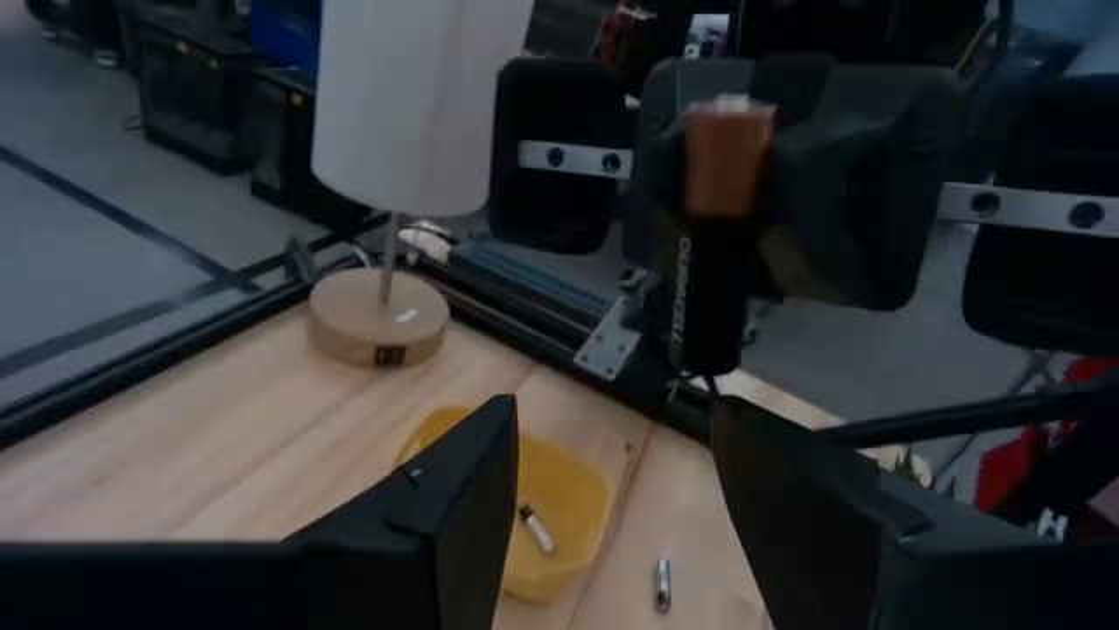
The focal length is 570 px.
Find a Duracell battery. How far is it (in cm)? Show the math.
Location: (728, 123)
Opposite edges: (673, 229), (755, 239)
Span in pixels = sqrt((755 - 673)^2 + (239 - 229)^2) = 83 px
Physical span ≈ 1.4 cm
Distance = focal length * physical span / span in pixels = 570 * 1.4 / 83 = 9.6 cm
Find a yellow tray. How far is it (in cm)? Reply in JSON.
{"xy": [562, 487], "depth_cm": 45.7}
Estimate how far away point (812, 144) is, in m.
0.097
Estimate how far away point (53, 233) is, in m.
1.839
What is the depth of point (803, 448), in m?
0.080
